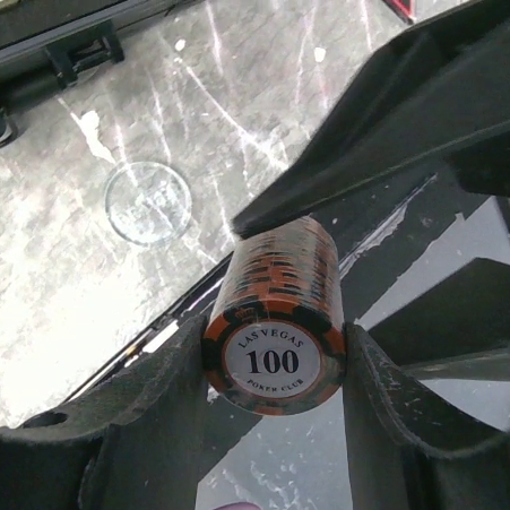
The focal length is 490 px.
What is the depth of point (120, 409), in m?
0.080
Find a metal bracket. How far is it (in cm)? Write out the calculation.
Position in the image: (91, 48)
Opposite edges: (53, 68), (118, 40)
Size in the image = √((118 − 53)² + (68 − 40)²) = 71 px
Physical size ≈ 3.5 cm
Depth = focal length × physical size ÷ size in the image = 490 × 3.5 ÷ 71 = 24.2 cm
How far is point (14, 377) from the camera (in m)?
0.319
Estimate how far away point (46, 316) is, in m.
0.320
